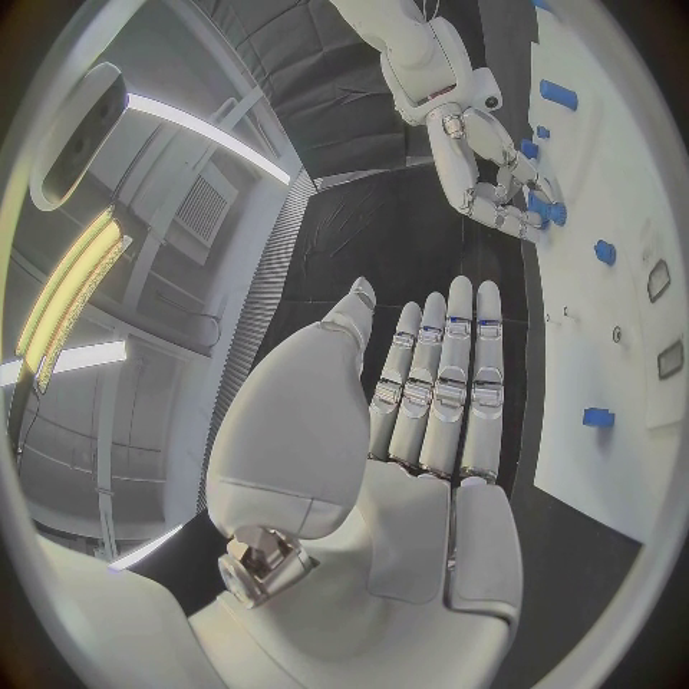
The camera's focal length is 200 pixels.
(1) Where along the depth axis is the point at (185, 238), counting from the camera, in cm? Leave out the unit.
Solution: 138.9
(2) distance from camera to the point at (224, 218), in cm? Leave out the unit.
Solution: 172.3
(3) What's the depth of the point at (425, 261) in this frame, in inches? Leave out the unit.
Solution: 30.2
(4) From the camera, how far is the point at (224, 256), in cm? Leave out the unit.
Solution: 167.7
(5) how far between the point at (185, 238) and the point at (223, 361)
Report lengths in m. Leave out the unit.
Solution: 1.066
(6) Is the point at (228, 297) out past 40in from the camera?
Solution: yes
